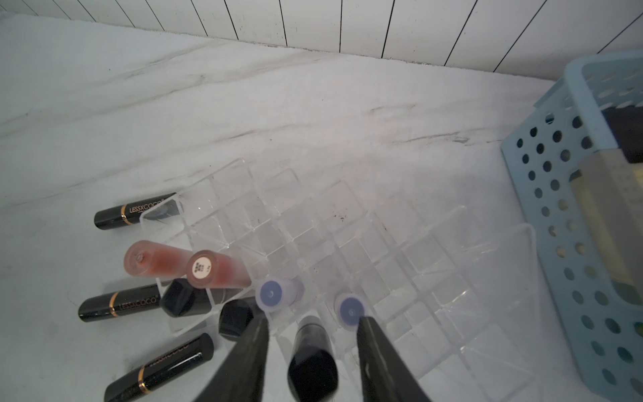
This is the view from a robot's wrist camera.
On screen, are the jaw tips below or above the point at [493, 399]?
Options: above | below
above
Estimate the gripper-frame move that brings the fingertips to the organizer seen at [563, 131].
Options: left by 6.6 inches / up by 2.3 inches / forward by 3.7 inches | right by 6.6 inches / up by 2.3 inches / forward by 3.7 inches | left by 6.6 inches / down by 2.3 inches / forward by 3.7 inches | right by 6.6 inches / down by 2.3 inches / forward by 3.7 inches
right by 6.6 inches / up by 2.3 inches / forward by 3.7 inches
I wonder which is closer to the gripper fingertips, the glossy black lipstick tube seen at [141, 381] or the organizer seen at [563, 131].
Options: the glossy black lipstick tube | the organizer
the glossy black lipstick tube
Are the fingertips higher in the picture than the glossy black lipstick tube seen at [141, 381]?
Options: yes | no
yes
